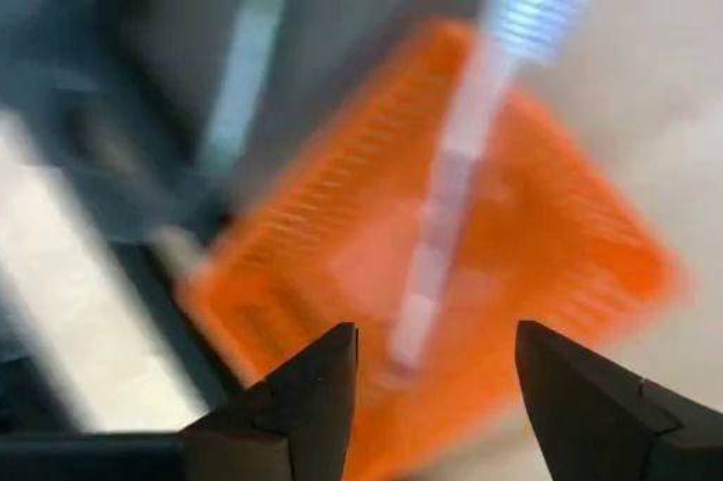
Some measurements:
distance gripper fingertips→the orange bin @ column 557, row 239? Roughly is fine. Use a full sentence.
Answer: The straight-line distance between the gripper tips and the orange bin @ column 557, row 239 is 10 cm.
